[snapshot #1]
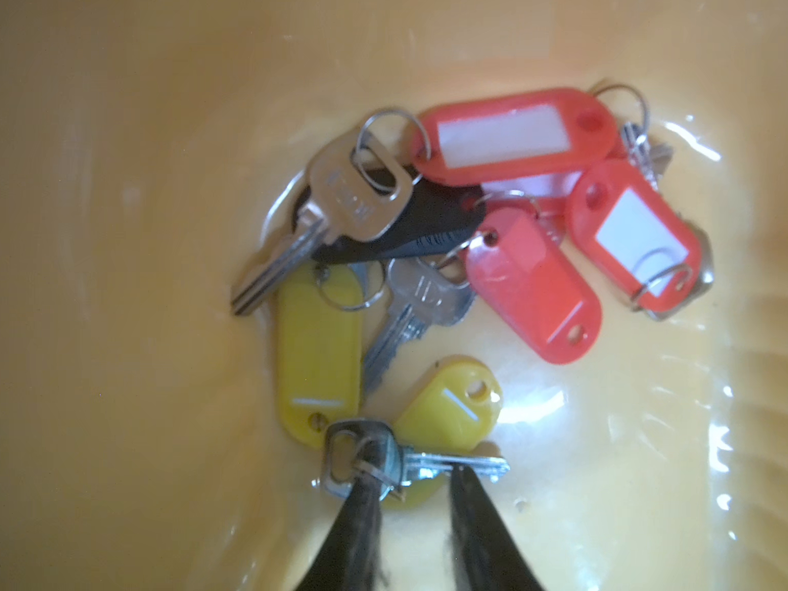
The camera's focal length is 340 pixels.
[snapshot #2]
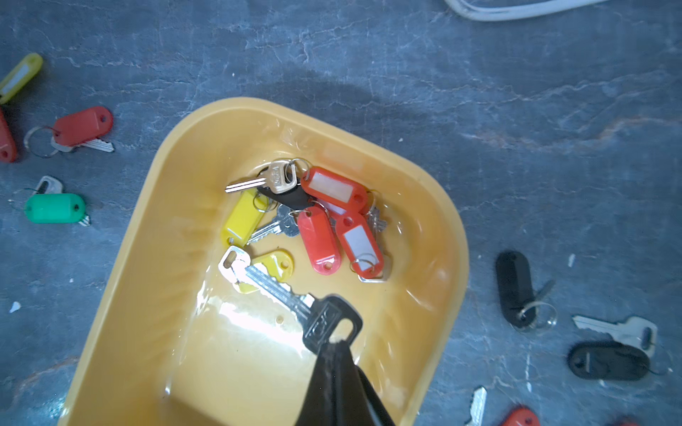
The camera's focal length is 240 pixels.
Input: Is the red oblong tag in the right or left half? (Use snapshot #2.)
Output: Left
